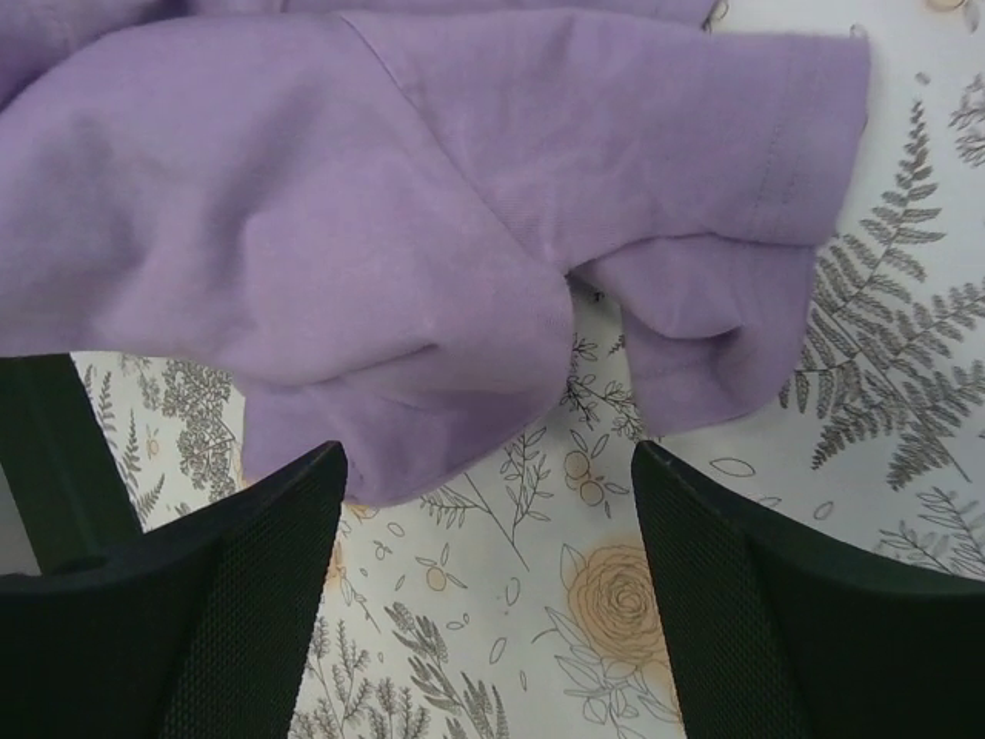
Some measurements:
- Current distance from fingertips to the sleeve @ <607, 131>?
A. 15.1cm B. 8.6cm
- B.
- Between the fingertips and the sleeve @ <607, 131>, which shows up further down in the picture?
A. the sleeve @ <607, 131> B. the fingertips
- B.
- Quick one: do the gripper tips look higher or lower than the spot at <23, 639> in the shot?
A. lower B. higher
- B.
